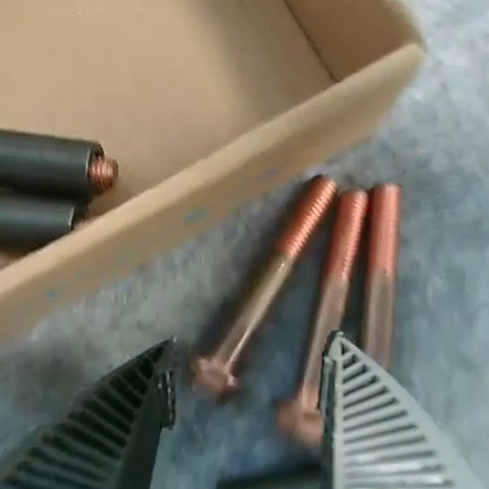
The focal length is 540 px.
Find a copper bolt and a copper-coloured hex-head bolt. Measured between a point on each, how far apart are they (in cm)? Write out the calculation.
Copper bolt: pixel (387, 196), depth: about 16.7 cm
Copper-coloured hex-head bolt: pixel (214, 369), depth: about 16.0 cm
Offset in the image plane: about 7.5 cm
Depth offset = 16.7 - 16.0 = 0.7 cm
Straight-line distance = sqrt(offset in the image plane^2 + depth offset^2) = sqrt(7.5^2 + 0.7^2) = 7.5 cm
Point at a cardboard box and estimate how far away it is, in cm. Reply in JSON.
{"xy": [216, 91], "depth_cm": 18.0}
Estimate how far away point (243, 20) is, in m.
0.182
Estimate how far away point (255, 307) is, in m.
0.167
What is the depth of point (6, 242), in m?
0.170
